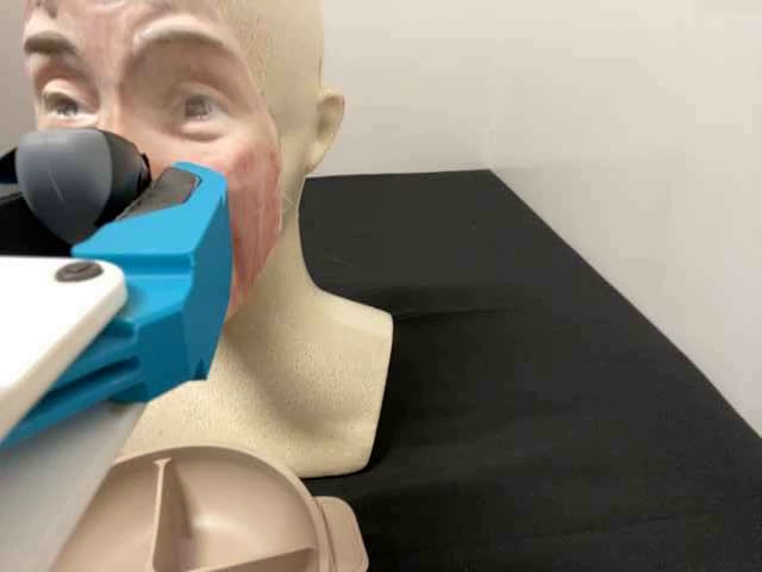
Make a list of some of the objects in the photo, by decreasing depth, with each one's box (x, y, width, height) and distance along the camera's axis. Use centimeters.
beige divided plate: [54, 447, 314, 125]; 31.1 cm
mannequin head: [24, 0, 320, 313]; 22.9 cm

